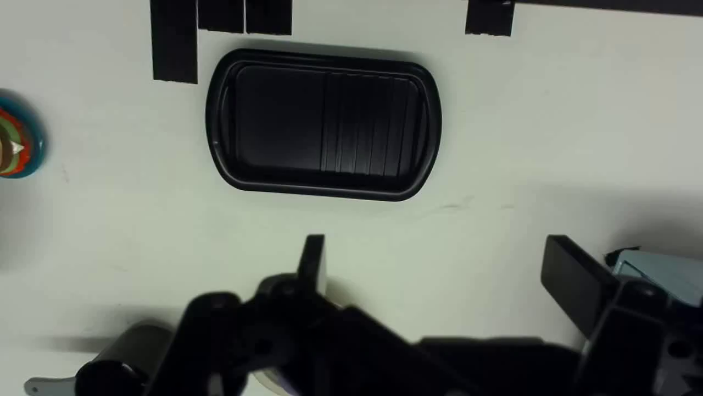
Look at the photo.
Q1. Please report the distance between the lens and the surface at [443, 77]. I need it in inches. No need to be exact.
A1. 18 inches

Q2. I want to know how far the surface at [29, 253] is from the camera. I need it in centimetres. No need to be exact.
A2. 52 centimetres

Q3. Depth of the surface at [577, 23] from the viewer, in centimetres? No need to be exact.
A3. 43 centimetres

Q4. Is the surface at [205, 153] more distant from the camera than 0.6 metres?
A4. no

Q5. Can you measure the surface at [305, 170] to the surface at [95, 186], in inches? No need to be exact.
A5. 10 inches

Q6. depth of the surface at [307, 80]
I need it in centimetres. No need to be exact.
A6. 44 centimetres

